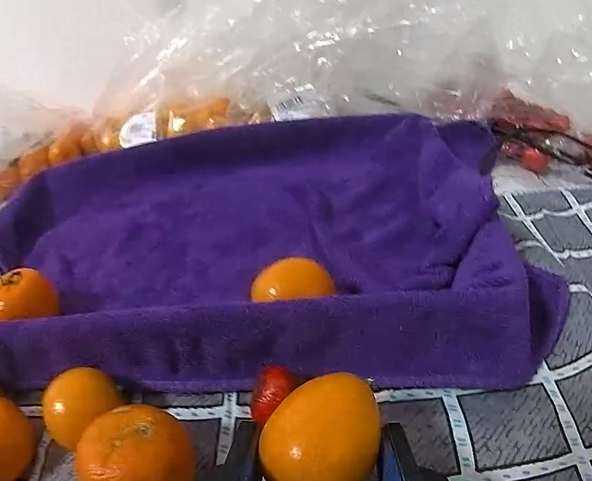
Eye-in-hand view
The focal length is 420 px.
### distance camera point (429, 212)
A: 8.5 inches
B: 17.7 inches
A

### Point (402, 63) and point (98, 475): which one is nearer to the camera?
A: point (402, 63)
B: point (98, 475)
B

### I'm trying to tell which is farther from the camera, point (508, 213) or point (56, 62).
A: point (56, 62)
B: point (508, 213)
A

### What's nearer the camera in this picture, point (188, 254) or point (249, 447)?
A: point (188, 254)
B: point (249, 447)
B

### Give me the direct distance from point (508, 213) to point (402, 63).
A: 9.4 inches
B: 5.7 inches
B

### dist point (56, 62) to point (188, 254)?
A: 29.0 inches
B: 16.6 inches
B

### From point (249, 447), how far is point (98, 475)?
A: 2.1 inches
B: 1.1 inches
A

